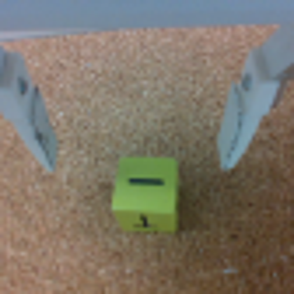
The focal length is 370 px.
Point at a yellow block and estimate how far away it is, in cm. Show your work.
Location: (145, 197)
Edges: (113, 194), (176, 194)
Apparent size = 176 - 113 = 63 px
True size ≈ 3.5 cm
Depth = focal length * true size / apparent size = 370 * 3.5 / 63 = 20.6 cm
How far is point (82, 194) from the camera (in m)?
0.24
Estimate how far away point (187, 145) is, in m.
0.26
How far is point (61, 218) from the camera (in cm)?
23.5
